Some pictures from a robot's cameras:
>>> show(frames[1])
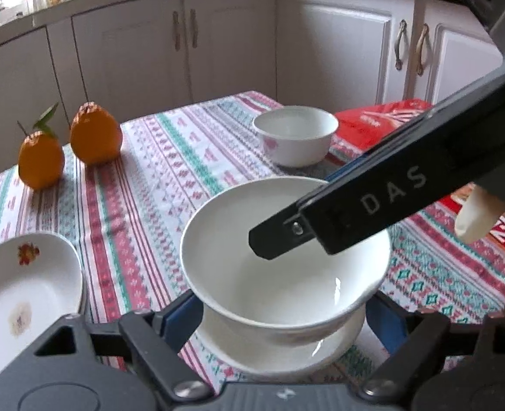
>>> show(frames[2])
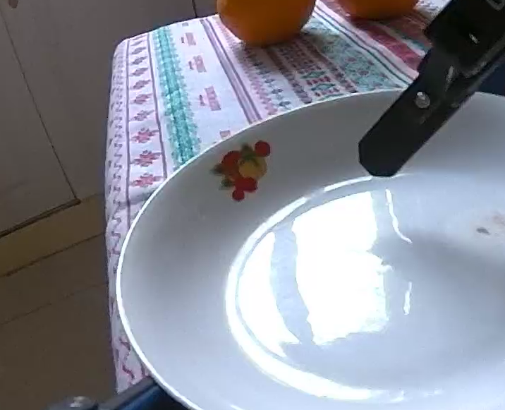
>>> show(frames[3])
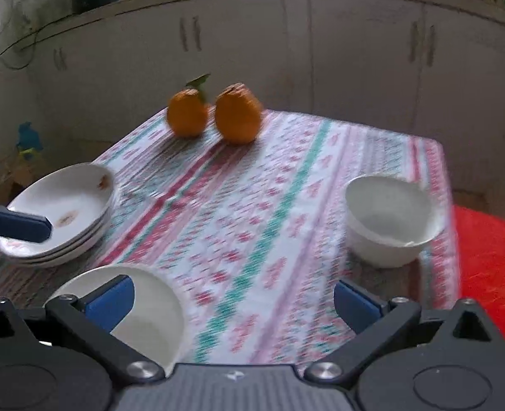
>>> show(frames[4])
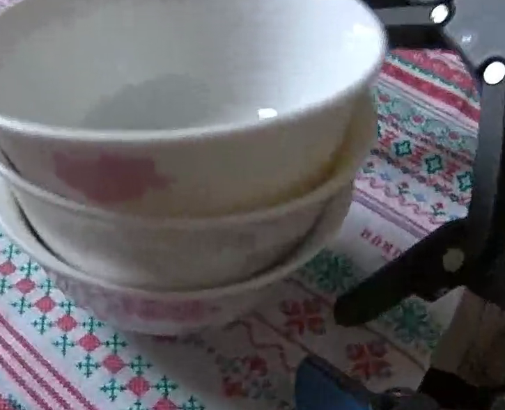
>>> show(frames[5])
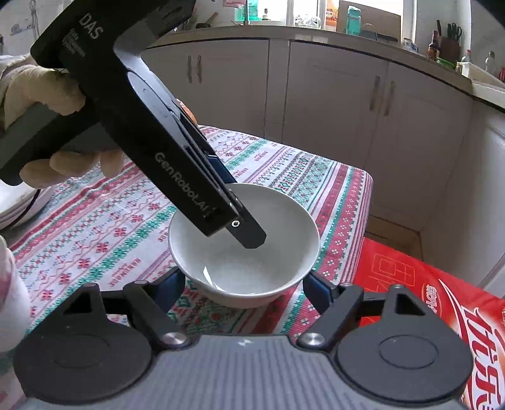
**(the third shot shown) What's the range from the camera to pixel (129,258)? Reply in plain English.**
About 32.2 cm.

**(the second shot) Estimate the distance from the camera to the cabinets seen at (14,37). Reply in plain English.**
Roughly 93.4 cm.

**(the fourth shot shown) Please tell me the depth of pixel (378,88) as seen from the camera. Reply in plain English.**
It's roughly 29.0 cm from the lens.

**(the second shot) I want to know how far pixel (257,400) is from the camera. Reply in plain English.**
Maybe 13.5 cm.

